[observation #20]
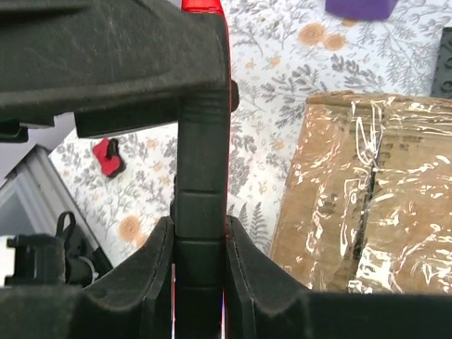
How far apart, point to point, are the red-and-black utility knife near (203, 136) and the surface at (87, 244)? Close to 51.6 cm.
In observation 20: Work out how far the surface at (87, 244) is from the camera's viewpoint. Close to 56.6 cm.
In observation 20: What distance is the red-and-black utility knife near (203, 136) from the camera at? Depth: 11.4 cm.
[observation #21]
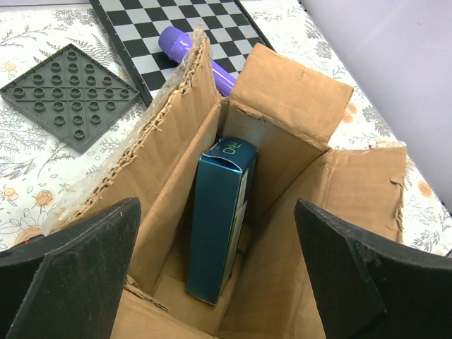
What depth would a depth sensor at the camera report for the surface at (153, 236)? Roughly 21.1 cm from the viewpoint.
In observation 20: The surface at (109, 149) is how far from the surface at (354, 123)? approx 45.0 cm
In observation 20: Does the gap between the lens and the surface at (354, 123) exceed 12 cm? yes
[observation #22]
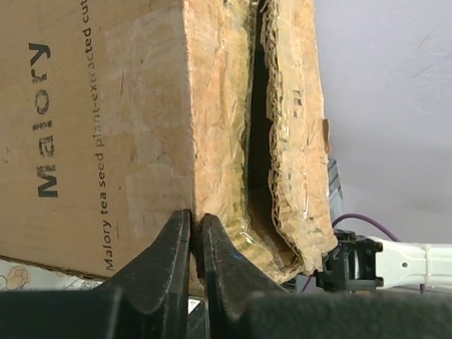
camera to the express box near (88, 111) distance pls Approximately 17.0 cm.
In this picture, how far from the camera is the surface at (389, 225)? Around 82.3 cm.
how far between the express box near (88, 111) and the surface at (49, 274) Around 20.0 cm, point to point.
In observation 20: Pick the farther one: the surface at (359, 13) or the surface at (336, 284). The surface at (359, 13) lies farther out.
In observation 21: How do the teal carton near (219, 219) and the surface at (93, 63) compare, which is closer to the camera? The teal carton near (219, 219) is closer to the camera.
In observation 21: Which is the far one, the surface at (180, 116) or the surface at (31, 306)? That would be the surface at (180, 116).
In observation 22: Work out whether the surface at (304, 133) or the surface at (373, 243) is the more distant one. It would be the surface at (373, 243).
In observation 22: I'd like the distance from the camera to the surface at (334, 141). 80.7 cm or so.
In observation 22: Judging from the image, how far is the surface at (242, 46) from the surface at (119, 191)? They're about 8.0 cm apart.
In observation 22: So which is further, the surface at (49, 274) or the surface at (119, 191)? The surface at (49, 274) is the farther one.
